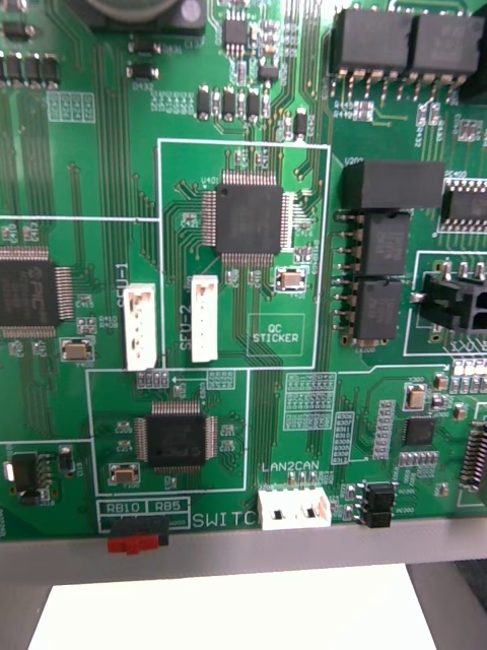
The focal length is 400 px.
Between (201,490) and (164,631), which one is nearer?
(201,490)

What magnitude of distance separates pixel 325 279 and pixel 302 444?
3.0cm

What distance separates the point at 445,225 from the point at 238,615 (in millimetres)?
282

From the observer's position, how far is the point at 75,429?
2.60 inches

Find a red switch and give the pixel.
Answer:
[136,542]

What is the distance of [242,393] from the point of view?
0.067m

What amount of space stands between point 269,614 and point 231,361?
264 mm

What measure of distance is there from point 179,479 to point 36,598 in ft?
0.124

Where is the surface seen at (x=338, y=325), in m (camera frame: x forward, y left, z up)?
(0.066, -0.017, 0.000)

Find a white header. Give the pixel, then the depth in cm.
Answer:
(293,508), 7.1 cm

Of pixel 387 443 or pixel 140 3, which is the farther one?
pixel 387 443

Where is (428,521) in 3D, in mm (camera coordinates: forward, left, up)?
(79, -38, -39)

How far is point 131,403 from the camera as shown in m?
0.066

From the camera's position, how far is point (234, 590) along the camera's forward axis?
250 mm

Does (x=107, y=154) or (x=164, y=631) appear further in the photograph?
(x=164, y=631)

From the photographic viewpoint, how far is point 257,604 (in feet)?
0.834

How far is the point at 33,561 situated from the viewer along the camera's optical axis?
0.072 m

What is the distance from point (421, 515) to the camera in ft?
0.256

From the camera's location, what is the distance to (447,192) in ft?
0.202
